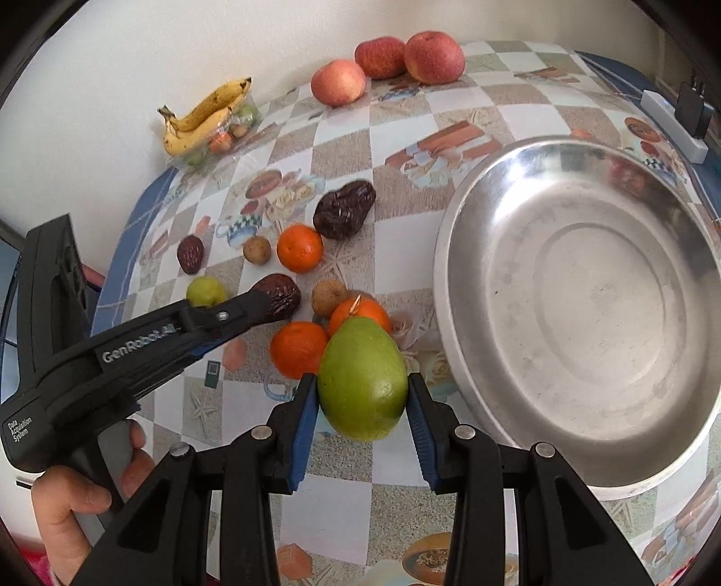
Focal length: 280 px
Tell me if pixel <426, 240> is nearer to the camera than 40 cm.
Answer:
Yes
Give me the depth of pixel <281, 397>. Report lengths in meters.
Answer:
0.188 m
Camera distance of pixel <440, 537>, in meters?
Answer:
0.116 m
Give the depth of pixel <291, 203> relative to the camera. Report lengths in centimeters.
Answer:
25.3 cm
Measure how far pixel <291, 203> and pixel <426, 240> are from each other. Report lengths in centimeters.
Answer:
14.2 cm
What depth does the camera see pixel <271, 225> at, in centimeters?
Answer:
25.5 cm
